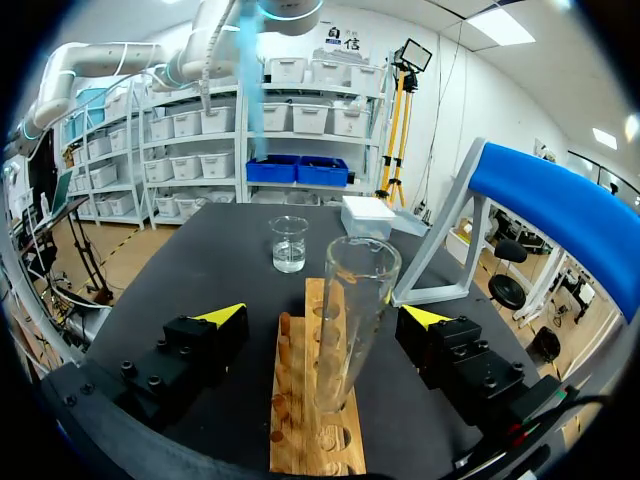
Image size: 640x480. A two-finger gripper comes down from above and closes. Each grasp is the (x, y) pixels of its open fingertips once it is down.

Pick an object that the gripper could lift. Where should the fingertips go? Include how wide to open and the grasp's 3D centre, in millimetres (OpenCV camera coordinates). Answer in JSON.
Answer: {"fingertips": [[264, 239], [313, 239]], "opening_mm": 86, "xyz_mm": [-62, 10, 361]}

